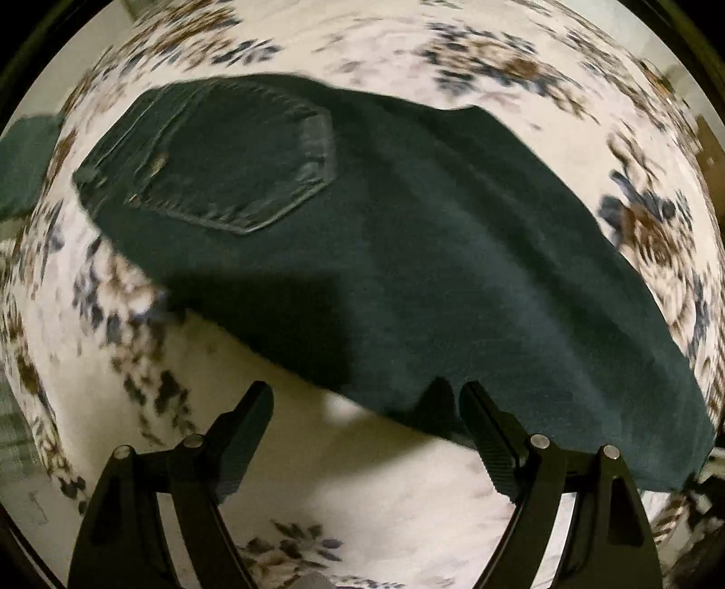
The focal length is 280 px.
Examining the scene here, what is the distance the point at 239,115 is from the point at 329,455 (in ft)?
0.747

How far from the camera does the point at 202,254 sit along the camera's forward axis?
136 mm

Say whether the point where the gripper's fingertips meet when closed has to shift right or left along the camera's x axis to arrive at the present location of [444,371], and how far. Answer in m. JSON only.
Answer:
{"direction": "right", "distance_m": 0.041}

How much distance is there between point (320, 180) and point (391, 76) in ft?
0.414

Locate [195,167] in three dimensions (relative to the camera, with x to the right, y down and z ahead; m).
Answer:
(-0.111, -0.094, 0.144)

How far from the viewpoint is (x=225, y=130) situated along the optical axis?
0.148 metres

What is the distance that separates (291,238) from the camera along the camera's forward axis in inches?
5.47

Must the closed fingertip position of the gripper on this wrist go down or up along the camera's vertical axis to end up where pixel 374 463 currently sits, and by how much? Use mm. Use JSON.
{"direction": "down", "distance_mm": 47}

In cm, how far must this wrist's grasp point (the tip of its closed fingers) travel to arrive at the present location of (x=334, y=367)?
1.4

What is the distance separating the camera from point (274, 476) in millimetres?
130

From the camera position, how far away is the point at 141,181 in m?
0.141

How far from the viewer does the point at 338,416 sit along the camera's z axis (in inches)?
5.18

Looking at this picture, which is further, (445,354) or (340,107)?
(340,107)

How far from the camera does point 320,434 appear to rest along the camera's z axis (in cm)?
13.1

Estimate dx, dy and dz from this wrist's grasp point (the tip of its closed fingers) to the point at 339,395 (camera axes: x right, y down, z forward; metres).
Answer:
(-0.011, 0.009, 0.002)

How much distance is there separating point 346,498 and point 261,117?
246 millimetres

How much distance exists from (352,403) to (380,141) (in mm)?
150

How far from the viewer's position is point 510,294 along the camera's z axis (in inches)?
5.11

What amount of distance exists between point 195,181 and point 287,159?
0.063 metres

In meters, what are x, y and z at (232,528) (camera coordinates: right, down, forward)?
(-0.088, 0.151, 0.127)

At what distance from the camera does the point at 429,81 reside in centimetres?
16.4

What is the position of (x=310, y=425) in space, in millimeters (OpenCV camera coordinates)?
(-27, 61, 132)

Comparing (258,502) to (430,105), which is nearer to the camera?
(258,502)

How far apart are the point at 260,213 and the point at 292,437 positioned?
0.122 m
